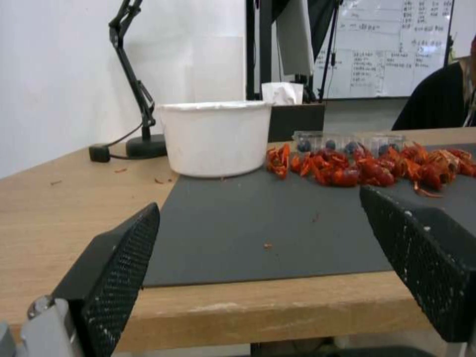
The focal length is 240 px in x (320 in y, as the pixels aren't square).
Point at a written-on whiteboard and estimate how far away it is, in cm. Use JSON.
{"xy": [392, 47], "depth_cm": 246.6}
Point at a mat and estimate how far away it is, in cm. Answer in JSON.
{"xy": [258, 223], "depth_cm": 26.6}
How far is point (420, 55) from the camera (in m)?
2.498
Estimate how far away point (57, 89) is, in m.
0.745
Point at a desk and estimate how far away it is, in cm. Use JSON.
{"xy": [59, 198], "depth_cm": 36.5}
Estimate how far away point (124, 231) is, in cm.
9.1
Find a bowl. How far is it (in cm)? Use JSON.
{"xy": [215, 139], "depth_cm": 38.1}
